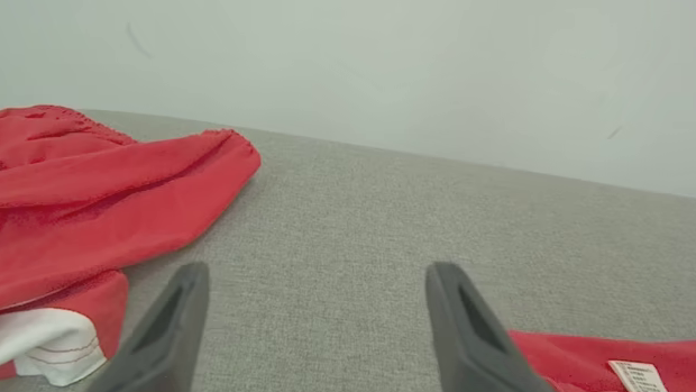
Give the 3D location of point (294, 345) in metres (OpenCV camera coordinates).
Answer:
(-0.025, 0.070, 0.256)

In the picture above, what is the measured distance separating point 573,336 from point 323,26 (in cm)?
44.0

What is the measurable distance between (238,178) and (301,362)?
0.141 m

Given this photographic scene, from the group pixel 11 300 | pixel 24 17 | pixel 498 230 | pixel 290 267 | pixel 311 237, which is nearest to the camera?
pixel 11 300

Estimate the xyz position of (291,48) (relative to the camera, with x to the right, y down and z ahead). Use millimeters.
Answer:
(-65, -165, 623)

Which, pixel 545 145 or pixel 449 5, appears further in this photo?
pixel 545 145

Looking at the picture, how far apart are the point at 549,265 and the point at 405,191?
112 millimetres

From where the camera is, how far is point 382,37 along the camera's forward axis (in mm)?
619

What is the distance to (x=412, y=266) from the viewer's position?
1.053 ft

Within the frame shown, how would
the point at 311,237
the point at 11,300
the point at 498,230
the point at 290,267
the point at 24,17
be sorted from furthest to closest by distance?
the point at 24,17
the point at 498,230
the point at 311,237
the point at 290,267
the point at 11,300

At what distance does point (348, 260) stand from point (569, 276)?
0.136m

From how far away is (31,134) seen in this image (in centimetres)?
30.5

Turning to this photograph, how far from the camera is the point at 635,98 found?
65.9cm

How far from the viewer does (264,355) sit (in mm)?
247

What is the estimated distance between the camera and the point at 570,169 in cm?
70.0

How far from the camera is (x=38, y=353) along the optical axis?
212 mm

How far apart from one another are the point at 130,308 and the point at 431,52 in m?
0.471

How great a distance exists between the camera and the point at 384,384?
0.806 feet

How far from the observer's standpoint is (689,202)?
51.7cm

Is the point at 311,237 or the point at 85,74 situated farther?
the point at 85,74

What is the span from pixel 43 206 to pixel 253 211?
0.402 ft

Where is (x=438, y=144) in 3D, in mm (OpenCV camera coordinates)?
(108, -62, 681)

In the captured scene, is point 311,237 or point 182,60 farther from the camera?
point 182,60
